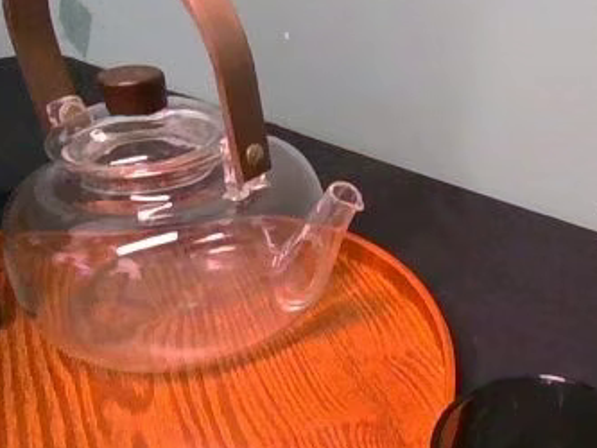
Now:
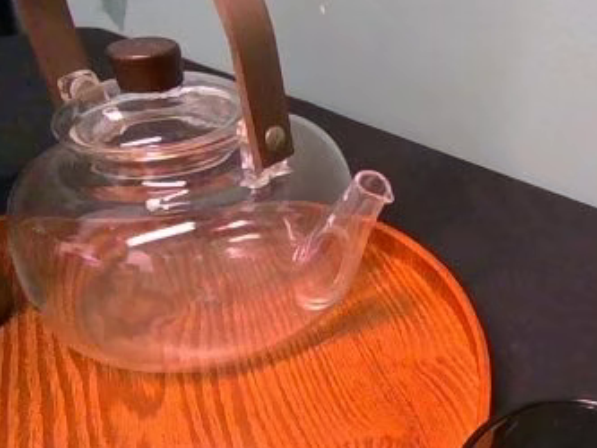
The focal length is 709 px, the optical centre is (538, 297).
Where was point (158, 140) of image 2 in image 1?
[145, 158]
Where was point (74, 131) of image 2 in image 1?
[66, 151]
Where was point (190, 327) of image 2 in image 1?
[174, 330]
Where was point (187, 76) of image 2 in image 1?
[170, 100]
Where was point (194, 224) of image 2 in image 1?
[178, 235]
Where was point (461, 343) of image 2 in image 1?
[427, 338]
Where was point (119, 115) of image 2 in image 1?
[104, 136]
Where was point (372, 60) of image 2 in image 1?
[334, 83]
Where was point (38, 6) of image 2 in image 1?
[28, 38]
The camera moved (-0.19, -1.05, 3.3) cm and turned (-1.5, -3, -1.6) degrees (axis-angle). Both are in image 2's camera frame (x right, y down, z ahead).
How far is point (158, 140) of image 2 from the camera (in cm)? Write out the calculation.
In image 1: (145, 158)
Lens distortion: small
Corrected for the turn = (145, 158) rotated by (1.5, 3, 1.6) degrees = (194, 132)
Shift in x = 194 - 158 = 36 px
Pixels from centre = 194 - 538 = -344 px
Depth = (focal length × move right - pixels from centre × move ahead) / shift = (709 × (-0.19) - (-344) × 3.3) / 36 = (-134.71 - (-1135.2)) / 36 = 1000.49 / 36 = 27.8 cm
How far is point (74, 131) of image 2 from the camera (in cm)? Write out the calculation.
In image 1: (66, 151)
Lens distortion: too large to triangulate
Depth ≈ 27.4 cm
